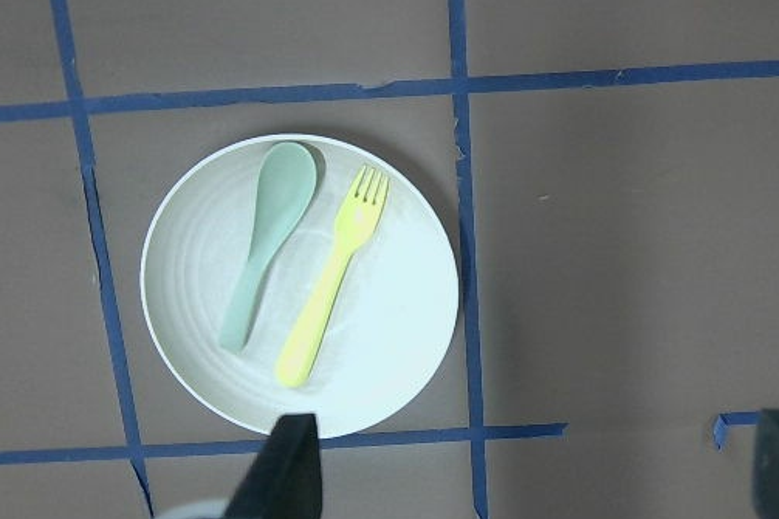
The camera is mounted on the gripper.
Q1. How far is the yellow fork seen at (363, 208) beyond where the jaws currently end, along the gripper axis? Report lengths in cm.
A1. 30.4cm along the approach axis.

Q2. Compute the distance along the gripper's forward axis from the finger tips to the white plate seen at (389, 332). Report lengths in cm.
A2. Close to 31.4cm.

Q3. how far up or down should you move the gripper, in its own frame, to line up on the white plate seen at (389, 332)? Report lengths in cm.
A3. Move 8.1cm down.

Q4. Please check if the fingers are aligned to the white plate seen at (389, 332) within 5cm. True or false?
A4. false

